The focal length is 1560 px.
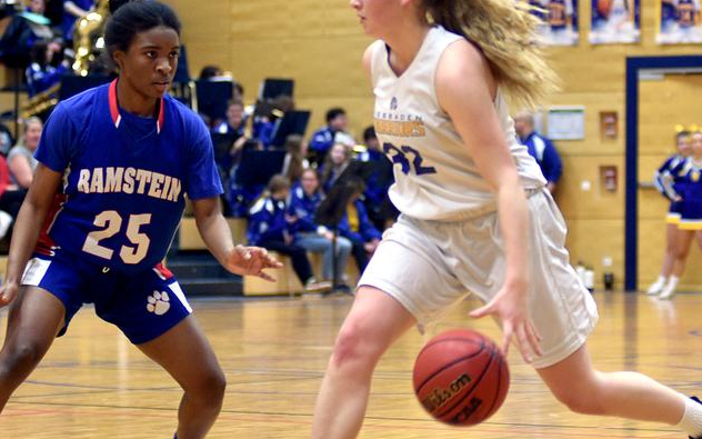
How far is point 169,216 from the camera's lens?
484cm

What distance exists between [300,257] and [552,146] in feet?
13.6

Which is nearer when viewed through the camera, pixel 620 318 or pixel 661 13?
pixel 620 318

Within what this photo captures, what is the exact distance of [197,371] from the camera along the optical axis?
489cm

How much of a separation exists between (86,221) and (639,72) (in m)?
16.2

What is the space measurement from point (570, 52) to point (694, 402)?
1618cm

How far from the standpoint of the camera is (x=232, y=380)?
863cm

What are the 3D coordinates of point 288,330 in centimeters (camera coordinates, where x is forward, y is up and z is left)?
(1252, -89, 51)

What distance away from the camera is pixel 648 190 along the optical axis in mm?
20095

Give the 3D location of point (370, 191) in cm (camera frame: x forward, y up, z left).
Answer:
(1979, 35, -25)

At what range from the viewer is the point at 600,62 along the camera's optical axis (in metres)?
20.4

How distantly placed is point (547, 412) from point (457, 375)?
326cm

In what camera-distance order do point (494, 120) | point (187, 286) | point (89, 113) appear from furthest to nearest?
point (187, 286) > point (89, 113) > point (494, 120)

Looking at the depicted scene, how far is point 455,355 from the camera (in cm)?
396

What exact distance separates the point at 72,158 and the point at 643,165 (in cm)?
1613

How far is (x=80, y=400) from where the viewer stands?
300 inches

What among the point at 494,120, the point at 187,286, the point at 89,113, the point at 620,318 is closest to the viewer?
the point at 494,120

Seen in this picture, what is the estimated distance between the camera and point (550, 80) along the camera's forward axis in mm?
4276

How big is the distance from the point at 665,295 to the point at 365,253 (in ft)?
11.7

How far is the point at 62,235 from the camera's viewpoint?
15.6 feet

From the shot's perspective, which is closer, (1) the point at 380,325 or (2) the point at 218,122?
(1) the point at 380,325

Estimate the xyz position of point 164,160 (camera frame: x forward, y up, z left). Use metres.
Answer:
(4.80, 0.18, 0.57)

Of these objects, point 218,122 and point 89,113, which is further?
point 218,122
